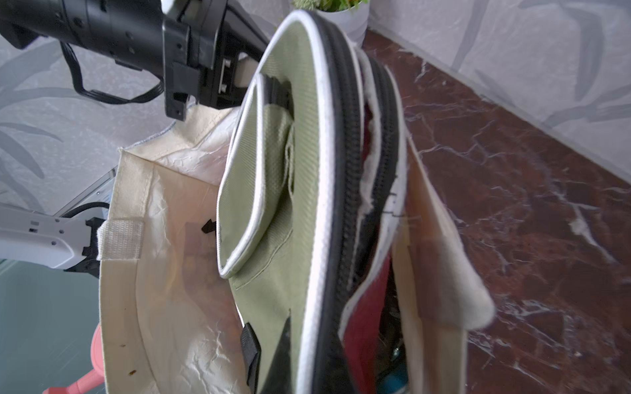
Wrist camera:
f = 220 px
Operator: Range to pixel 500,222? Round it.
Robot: 38 cm.
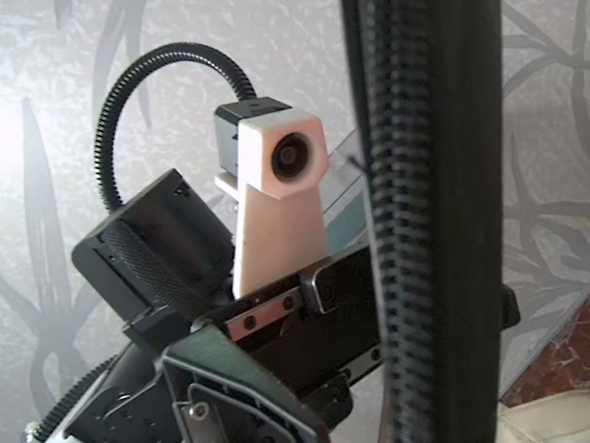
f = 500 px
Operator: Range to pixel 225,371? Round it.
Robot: 19 cm.
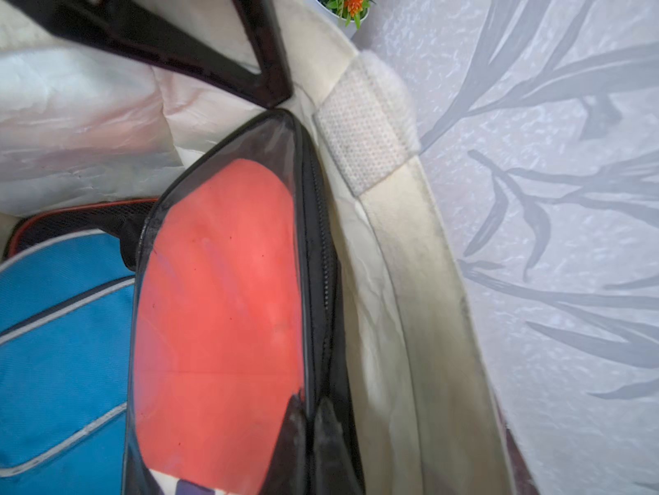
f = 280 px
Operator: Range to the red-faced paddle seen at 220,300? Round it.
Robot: 13 cm.
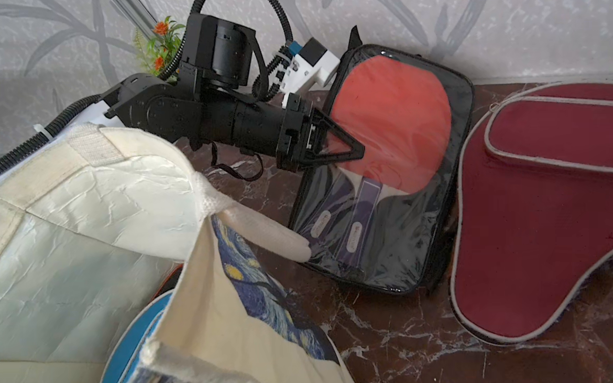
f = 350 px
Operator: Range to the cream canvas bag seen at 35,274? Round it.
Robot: 32 cm.
